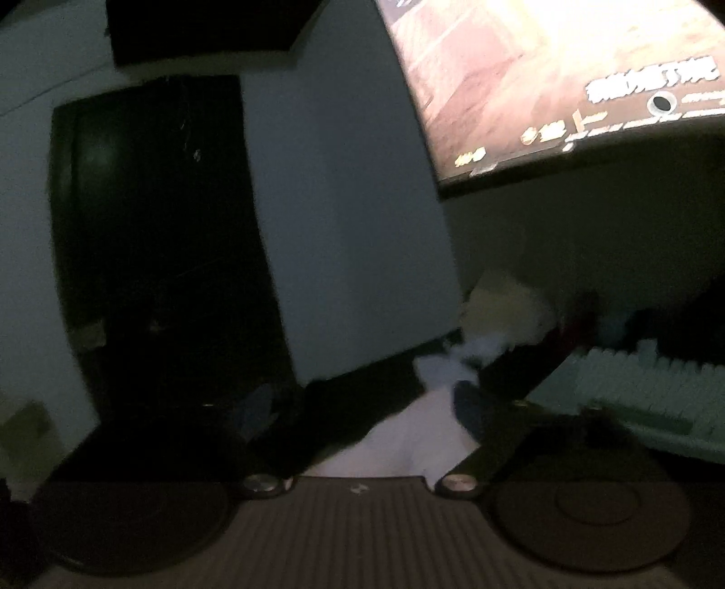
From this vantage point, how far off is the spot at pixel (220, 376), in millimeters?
1070mm

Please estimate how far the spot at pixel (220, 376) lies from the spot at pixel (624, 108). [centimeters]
121.1cm

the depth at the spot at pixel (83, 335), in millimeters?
811mm

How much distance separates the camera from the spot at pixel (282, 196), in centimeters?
108.0cm

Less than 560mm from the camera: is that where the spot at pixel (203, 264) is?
no

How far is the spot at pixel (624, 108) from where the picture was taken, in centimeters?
18.7cm

